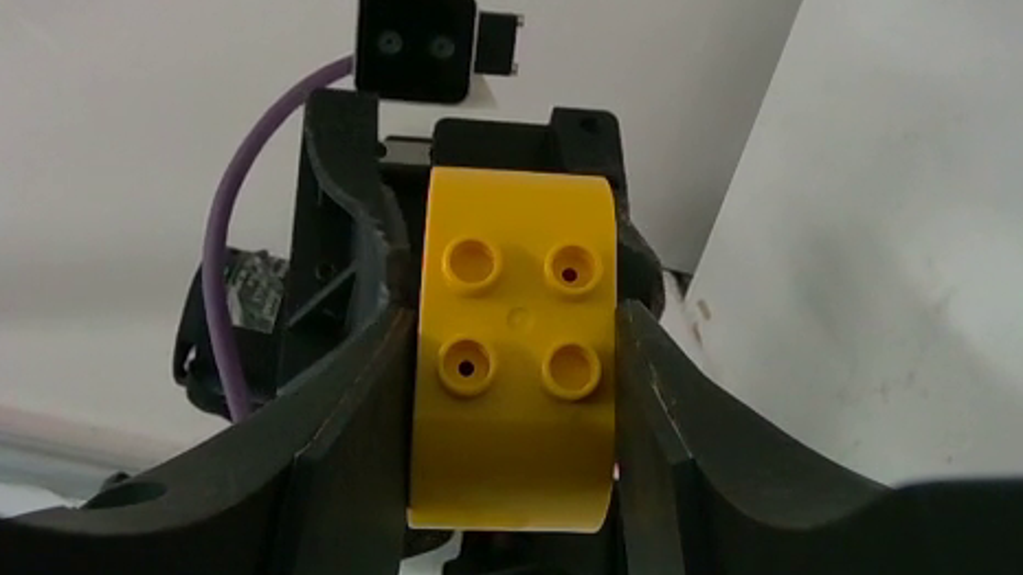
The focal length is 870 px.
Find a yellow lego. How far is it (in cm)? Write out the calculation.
Pixel: (512, 398)
Edge pixels: (509, 526), (523, 173)
Apparent span = √((523 − 509)² + (526 − 173)²) = 353 px
True span ≈ 5.7 cm
Depth = focal length × true span / apparent span = 870 × 5.7 / 353 = 14.0 cm
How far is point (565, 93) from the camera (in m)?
0.68
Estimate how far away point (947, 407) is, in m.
0.34
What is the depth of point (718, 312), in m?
0.60
